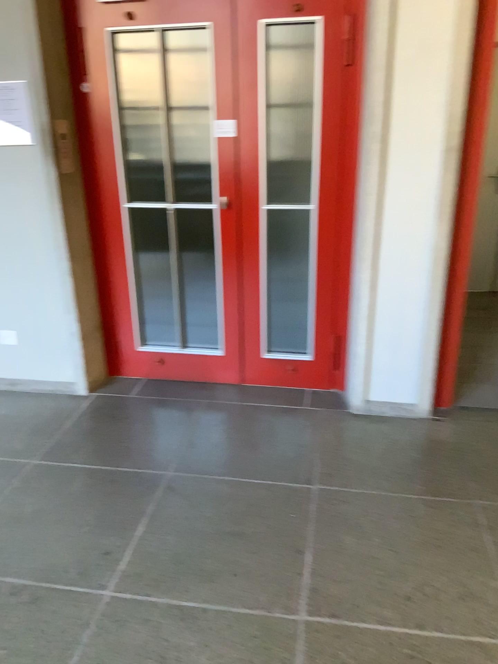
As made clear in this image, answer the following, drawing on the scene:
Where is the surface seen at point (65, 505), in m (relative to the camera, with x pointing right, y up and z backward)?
(-0.77, -0.76, -2.32)

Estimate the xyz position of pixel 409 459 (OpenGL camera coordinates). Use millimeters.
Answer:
(762, -633, -2602)

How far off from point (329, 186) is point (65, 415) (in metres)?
1.89

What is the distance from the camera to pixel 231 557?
6.69 ft

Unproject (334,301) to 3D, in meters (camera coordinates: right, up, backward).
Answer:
(0.48, 0.13, -3.06)

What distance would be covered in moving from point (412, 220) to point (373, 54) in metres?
0.76

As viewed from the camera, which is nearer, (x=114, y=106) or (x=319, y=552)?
(x=319, y=552)

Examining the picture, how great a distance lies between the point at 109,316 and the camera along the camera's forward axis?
11.0ft

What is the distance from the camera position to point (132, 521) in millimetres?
2227

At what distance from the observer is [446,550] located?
2.06m

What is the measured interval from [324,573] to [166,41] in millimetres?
2510

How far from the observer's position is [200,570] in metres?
1.98

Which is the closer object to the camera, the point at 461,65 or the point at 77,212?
the point at 461,65

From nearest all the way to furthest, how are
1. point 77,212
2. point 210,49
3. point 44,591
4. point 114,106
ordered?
point 44,591, point 210,49, point 114,106, point 77,212

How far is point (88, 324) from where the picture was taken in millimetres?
3281

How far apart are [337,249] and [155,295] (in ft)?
3.58

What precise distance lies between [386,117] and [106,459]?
206 centimetres

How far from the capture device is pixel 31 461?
2625 millimetres

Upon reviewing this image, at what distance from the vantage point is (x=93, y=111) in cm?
295

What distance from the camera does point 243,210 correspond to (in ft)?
9.82

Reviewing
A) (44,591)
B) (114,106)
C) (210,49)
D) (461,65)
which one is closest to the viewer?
(44,591)

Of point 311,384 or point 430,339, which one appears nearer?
point 430,339

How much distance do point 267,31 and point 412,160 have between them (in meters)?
0.95
